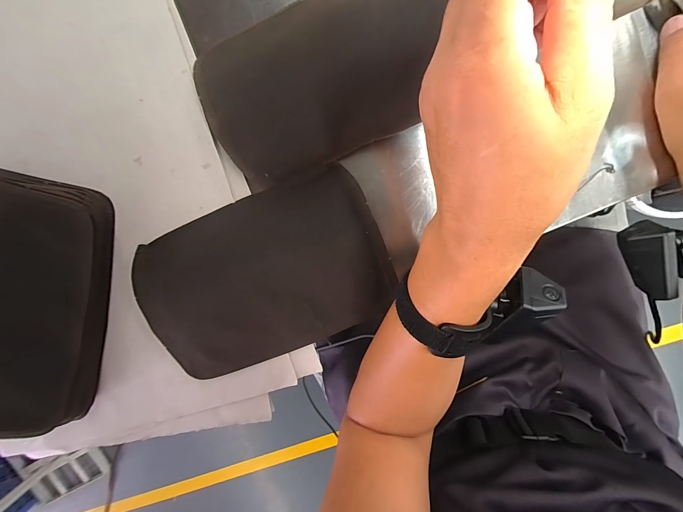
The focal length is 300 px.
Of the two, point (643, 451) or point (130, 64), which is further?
point (643, 451)

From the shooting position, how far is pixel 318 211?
0.265 meters

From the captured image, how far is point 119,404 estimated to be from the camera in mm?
316

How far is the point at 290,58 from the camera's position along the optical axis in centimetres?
22.7

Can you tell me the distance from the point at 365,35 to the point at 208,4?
0.491 ft

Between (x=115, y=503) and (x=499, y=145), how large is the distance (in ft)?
5.997

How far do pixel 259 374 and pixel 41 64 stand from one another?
0.342 meters

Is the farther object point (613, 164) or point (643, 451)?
point (643, 451)

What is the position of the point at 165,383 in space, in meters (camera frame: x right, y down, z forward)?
(-0.183, 0.132, 0.310)

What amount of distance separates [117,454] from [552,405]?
5.014ft

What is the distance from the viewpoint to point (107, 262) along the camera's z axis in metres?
0.286

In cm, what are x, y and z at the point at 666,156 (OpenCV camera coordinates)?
(27.3, -8.4, 25.1)

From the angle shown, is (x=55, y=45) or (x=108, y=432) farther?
(x=108, y=432)

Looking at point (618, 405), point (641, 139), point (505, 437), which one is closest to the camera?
point (641, 139)

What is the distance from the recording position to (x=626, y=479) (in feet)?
0.824

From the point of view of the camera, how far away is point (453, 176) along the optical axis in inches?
5.53

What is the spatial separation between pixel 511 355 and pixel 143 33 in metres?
0.517

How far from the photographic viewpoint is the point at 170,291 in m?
0.274

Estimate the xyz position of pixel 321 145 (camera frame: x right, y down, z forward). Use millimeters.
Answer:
(-17, -91, 246)

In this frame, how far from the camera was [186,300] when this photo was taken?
0.279 metres

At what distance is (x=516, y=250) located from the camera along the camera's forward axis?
0.148 m

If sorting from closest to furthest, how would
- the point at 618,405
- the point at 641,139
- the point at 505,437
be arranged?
the point at 641,139 < the point at 505,437 < the point at 618,405
